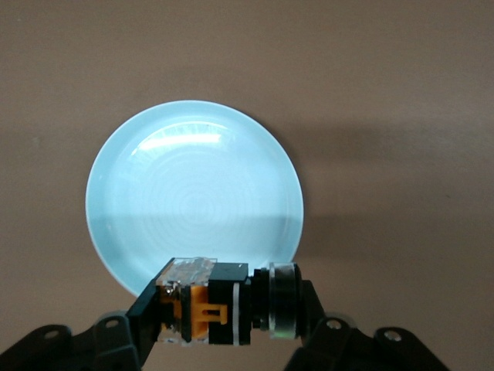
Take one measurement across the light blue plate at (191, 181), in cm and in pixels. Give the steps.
Real size ≈ 17.9 cm
Edges: (87, 212), (294, 170)
Apparent size = √((294 − 87)² + (212 − 170)²) = 211 px
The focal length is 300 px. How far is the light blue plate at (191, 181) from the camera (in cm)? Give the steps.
Distance = focal length × real size ÷ apparent size = 300 × 17.9 ÷ 211 = 25.5 cm
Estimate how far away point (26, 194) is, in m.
0.272
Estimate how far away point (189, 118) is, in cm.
24.6
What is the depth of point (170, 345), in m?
0.293
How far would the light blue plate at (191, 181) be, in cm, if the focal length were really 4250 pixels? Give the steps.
Distance = focal length × real size ÷ apparent size = 4250 × 17.9 ÷ 211 = 360.5 cm
